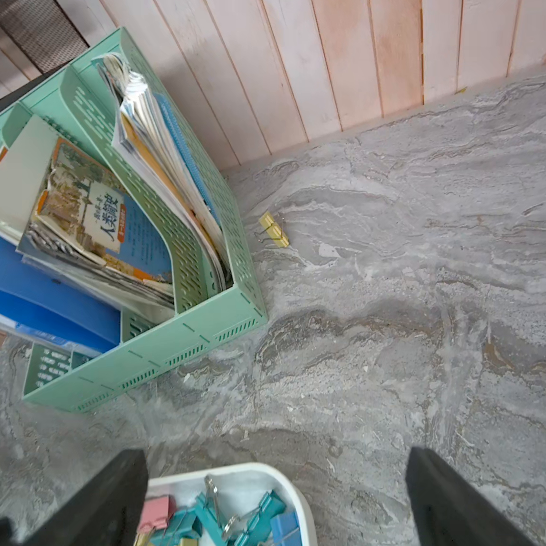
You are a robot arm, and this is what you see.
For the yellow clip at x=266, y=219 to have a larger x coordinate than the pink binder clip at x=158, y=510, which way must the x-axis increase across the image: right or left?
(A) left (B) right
(B)
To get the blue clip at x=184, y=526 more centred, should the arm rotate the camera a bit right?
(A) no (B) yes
(A)
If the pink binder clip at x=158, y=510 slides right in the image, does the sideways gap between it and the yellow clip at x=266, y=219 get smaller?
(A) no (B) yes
(B)
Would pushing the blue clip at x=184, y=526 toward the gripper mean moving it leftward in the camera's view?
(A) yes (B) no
(B)
